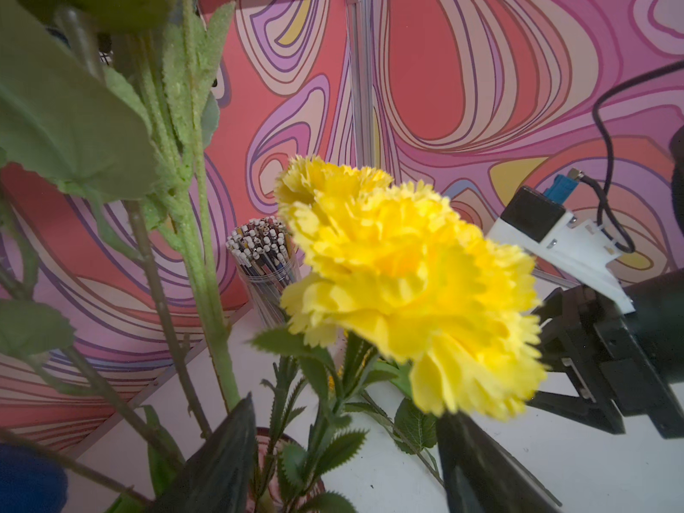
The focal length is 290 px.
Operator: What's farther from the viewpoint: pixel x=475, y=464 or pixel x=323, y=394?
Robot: pixel x=323, y=394
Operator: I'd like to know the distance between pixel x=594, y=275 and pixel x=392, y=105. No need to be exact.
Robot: approx. 21 inches
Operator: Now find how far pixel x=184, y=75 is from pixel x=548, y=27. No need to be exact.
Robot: approx. 20 inches
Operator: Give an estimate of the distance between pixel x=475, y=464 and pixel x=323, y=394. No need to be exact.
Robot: approx. 2 inches
